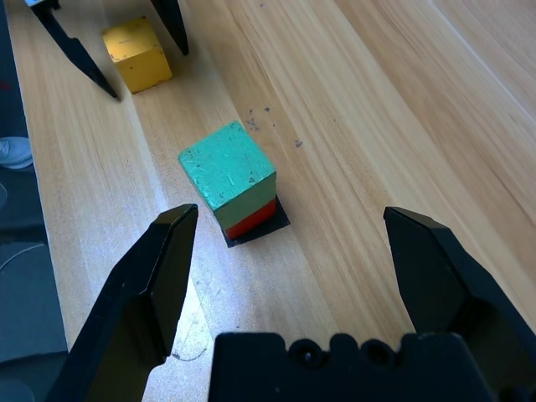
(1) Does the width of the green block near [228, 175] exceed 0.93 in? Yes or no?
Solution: Yes.
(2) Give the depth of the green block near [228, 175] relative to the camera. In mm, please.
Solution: ~182 mm.
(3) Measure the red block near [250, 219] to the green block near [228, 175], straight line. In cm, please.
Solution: ~5.7 cm.
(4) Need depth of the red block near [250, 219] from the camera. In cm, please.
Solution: ~23.0 cm.
